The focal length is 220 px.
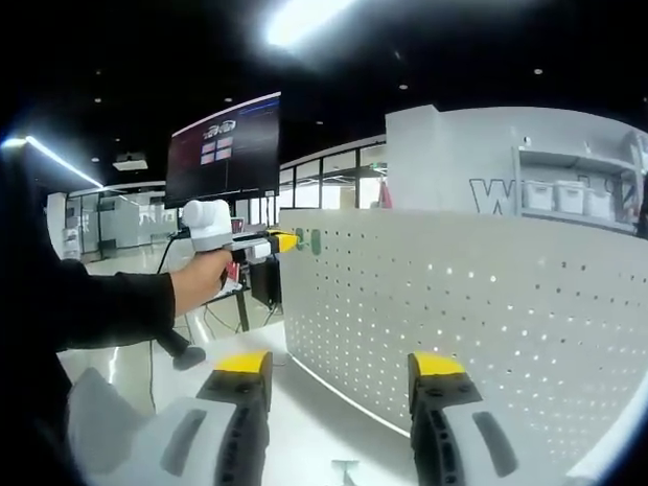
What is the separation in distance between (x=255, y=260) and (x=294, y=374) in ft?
0.998

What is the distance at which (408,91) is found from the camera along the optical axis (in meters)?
2.073

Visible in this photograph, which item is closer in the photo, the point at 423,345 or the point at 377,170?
the point at 423,345

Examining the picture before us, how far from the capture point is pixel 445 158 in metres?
2.263

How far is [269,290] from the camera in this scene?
262.2 centimetres

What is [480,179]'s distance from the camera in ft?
6.641

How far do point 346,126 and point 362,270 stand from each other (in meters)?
3.627

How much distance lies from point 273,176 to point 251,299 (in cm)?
270.1

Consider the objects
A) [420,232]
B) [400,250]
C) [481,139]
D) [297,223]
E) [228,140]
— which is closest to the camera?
[420,232]

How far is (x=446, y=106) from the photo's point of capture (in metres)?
2.115

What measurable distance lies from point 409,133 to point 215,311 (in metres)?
3.328

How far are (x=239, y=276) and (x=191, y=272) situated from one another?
471mm

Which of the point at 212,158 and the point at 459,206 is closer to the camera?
the point at 212,158

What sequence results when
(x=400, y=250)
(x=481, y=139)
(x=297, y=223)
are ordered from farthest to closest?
1. (x=481, y=139)
2. (x=297, y=223)
3. (x=400, y=250)

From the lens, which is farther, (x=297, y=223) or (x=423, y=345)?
(x=297, y=223)

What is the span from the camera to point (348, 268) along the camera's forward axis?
33.2 cm

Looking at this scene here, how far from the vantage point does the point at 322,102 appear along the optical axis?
2.628 metres

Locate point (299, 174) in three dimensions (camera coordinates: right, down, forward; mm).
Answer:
(-591, -1640, 5061)

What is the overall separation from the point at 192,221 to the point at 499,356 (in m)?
0.418

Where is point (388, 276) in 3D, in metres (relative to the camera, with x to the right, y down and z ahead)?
(0.083, 0.043, 0.276)

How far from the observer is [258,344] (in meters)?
0.571

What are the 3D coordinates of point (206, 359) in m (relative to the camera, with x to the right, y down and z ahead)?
(-0.319, 0.305, 0.470)

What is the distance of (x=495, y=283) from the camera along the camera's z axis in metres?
0.170
